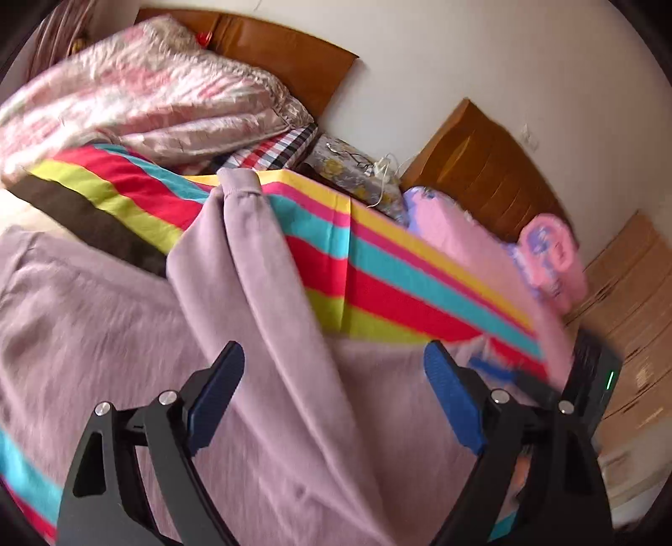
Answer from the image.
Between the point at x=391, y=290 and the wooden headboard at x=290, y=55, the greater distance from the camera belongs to the wooden headboard at x=290, y=55.
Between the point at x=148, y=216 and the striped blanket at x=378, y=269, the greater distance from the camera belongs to the striped blanket at x=378, y=269.
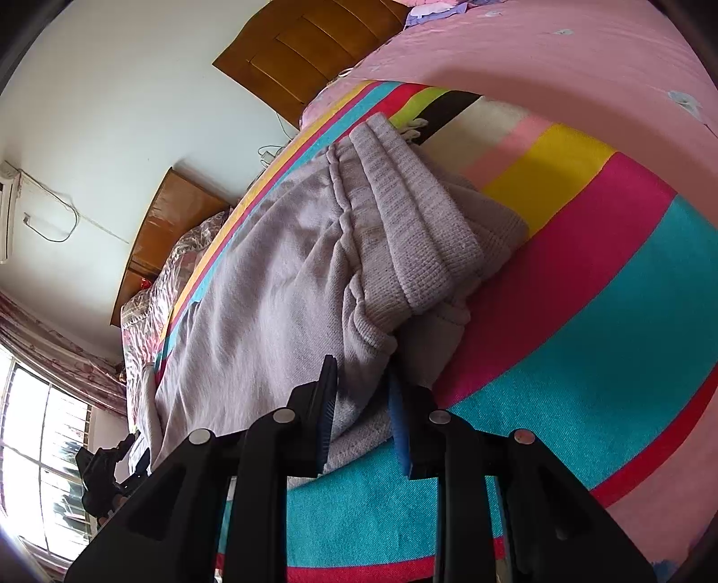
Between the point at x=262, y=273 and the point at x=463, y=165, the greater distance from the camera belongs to the point at x=262, y=273.
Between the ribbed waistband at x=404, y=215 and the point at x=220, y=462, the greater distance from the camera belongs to the ribbed waistband at x=404, y=215.
